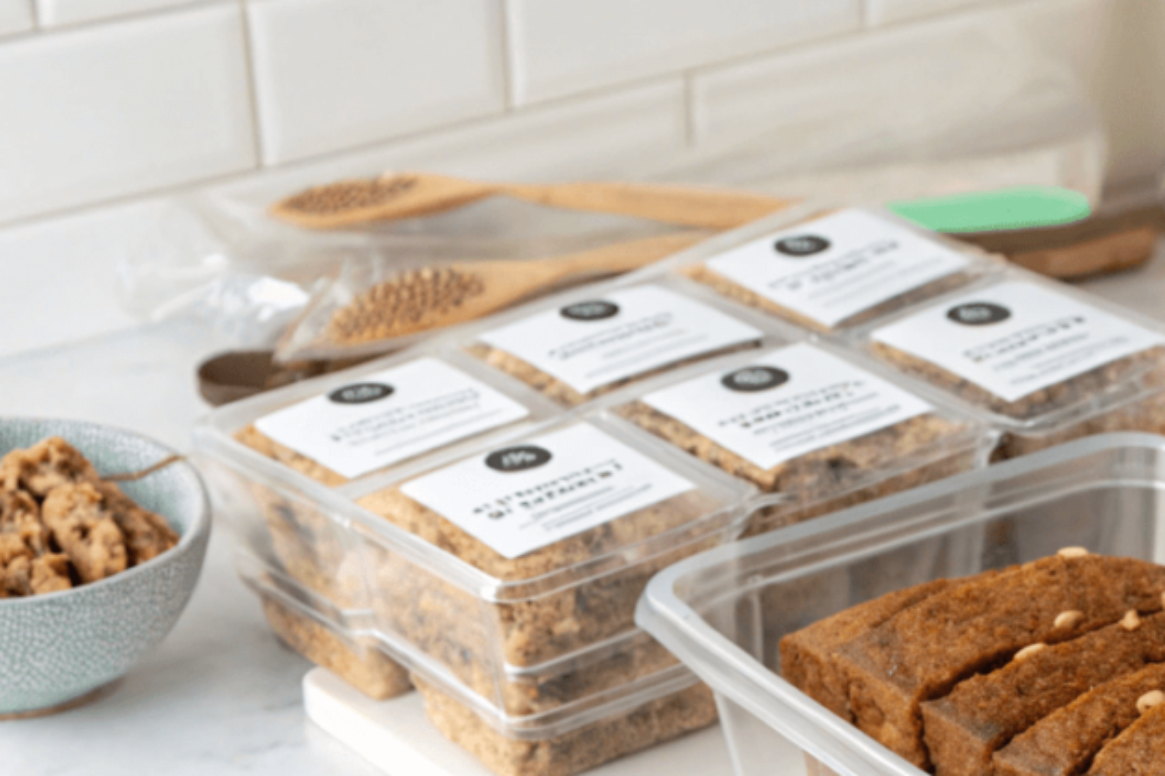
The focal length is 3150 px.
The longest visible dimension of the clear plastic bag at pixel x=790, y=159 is 370 mm.
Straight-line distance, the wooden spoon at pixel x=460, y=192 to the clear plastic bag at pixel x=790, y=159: 154 mm.
